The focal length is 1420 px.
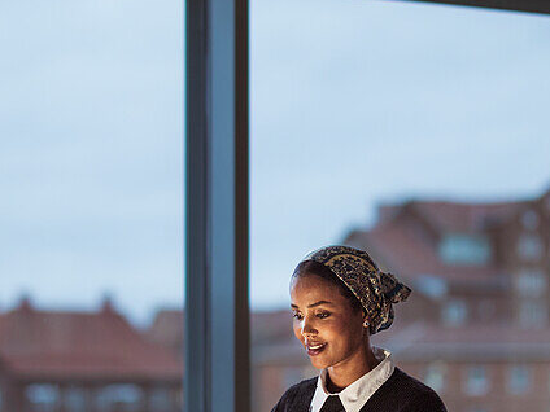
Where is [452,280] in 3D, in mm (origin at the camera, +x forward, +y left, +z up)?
(5340, -660, -280)

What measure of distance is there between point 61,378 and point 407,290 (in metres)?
1.94

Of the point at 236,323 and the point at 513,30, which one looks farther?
the point at 513,30

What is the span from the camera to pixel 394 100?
521cm

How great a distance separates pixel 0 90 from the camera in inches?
181

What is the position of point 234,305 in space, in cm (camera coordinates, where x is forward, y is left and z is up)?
(455, 13, -32)

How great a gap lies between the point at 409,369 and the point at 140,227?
1.18m

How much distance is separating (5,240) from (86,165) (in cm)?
37

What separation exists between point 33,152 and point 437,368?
172 centimetres

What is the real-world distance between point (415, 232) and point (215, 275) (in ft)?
2.99

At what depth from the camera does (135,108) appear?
4753mm

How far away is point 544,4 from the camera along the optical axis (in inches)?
218

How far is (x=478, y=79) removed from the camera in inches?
212

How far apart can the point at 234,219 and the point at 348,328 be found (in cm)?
177

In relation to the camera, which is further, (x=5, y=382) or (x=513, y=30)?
(x=513, y=30)

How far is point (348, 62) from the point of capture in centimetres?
514

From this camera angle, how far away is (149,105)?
4.78 metres

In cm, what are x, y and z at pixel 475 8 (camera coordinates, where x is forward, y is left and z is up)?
(542, -75, 74)

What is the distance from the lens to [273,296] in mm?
4836

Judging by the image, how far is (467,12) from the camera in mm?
5401
